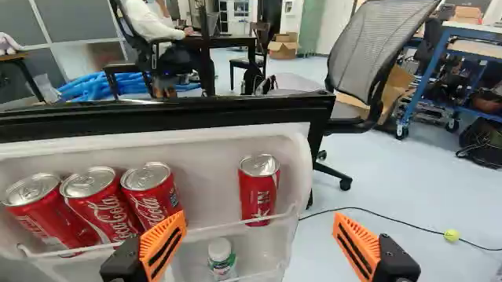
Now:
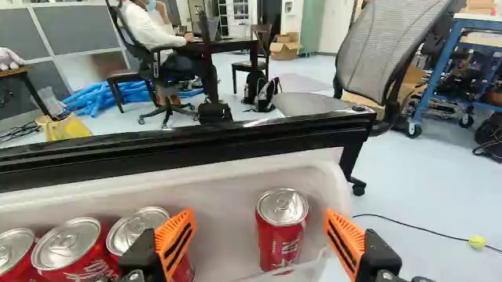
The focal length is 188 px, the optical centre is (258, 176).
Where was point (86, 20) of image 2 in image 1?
[85, 8]
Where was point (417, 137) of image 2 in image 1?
[404, 139]
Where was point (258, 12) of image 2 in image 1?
[258, 10]
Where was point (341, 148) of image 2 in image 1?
[308, 124]
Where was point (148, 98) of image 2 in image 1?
[145, 90]
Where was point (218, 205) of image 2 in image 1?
[208, 165]
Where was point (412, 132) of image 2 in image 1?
[399, 134]
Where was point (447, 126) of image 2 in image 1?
[434, 129]
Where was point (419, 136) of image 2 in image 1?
[407, 137]
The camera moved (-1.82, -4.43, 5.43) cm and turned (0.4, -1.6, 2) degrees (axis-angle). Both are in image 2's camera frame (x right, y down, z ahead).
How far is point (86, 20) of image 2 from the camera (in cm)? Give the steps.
Match in image 1: (85, 8)
Lens distortion: too large to triangulate
Depth ~ 240.2 cm
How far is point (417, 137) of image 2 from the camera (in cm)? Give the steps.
Match in image 1: (404, 139)
Lens distortion: small
Corrected for the turn = (404, 139) rotated by (-0.4, 1.6, -2) degrees = (411, 134)
Shift in x = 411 - 417 = -6 px, too small to triangulate
Depth ~ 185.9 cm
